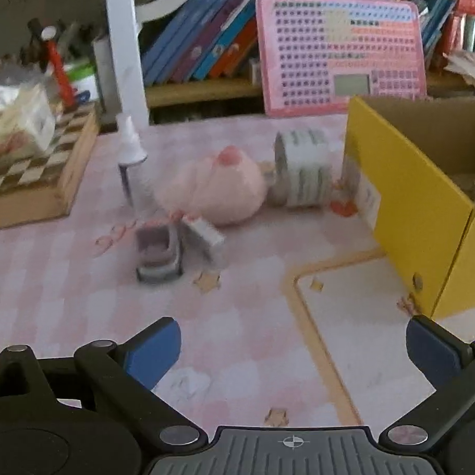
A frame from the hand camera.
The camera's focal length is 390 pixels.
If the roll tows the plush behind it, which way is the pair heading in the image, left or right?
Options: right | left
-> right
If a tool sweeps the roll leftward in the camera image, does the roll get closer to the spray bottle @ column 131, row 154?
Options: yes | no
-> yes
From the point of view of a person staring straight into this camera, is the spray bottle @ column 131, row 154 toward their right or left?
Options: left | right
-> right
